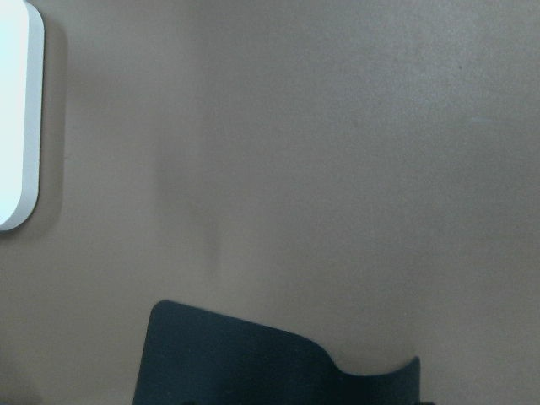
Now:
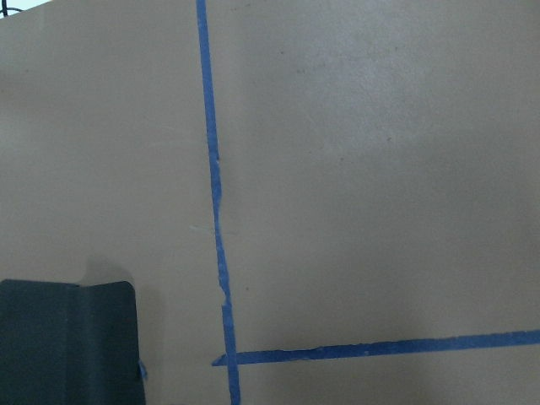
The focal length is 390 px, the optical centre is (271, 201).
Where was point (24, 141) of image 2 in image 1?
[215, 74]
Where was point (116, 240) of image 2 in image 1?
[384, 273]
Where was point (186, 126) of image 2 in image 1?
out of view
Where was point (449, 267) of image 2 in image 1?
out of view
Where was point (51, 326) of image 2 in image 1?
[247, 394]
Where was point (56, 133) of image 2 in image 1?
[278, 71]
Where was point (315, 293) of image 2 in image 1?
out of view
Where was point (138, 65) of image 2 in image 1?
out of view
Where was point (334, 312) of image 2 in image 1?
out of view
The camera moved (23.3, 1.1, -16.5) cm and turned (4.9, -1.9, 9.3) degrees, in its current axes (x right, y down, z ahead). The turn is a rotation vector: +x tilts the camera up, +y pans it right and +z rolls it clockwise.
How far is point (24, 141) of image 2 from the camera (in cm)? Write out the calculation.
In image 1: (215, 74)
Lens distortion: small
Without the rotation = (215, 74) rotated by (-4.9, 1.9, -9.3) degrees = (213, 120)
Parallax in x = 213 - 24 = 189 px
Pixels from centre = 213 - 271 = -58 px
Depth = (focal length * move right - pixels from centre * move ahead) / parallax = (390 * 23.3 - (-58) * (-16.5)) / 189 = (9087 - 957) / 189 = 8130 / 189 = 43.0 cm
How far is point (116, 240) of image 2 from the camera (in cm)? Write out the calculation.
In image 1: (384, 273)
Lens distortion: small
Without the rotation = (384, 273) rotated by (-4.9, 1.9, -9.3) degrees = (414, 288)
Parallax in x = 414 - 116 = 298 px
Pixels from centre = 414 - 271 = 143 px
Depth = (focal length * move right - pixels from centre * move ahead) / parallax = (390 * 23.3 - 143 * (-16.5)) / 298 = (9087 - (-2359.5)) / 298 = 11446.5 / 298 = 38.4 cm
